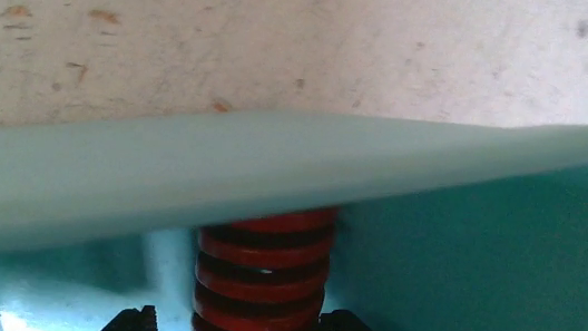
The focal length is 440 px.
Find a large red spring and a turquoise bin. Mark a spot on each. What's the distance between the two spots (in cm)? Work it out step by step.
Large red spring: at (262, 268), depth ≈ 8.6 cm
Turquoise bin: at (5, 290), depth ≈ 9.6 cm
Gap across the image ≈ 5.7 cm
Depth gap = 9.6 - 8.6 = 1.0 cm
Total distance = √(gap across the image² + depth gap²) = √(5.7² + 1.0²) = 5.8 cm
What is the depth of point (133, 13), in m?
0.092
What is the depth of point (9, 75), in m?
0.088
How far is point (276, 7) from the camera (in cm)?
10.1
